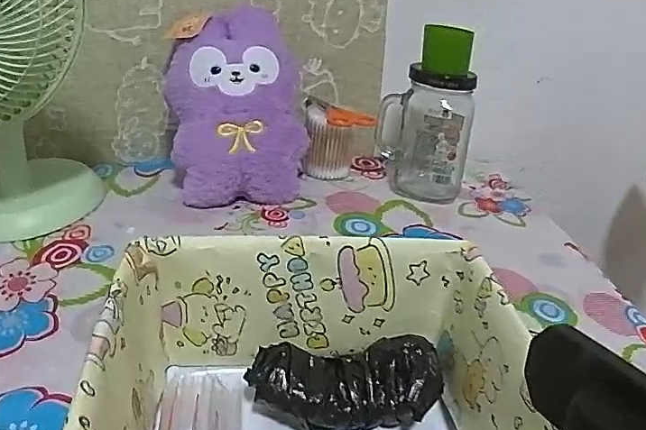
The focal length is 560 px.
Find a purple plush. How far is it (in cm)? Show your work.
Position in the image: (232, 84)
Edges: (176, 115), (297, 100)
Apparent span = sqrt((297 - 176)^2 + (115 - 100)^2) = 122 px
Actual span: about 12.3 cm
Distance = focal length * actual span / apparent span = 560 * 12.3 / 122 = 56.5 cm
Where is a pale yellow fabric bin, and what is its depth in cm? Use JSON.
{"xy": [187, 299], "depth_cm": 30.5}
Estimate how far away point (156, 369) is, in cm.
30.8
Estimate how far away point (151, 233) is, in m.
0.497
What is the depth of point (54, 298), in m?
0.408
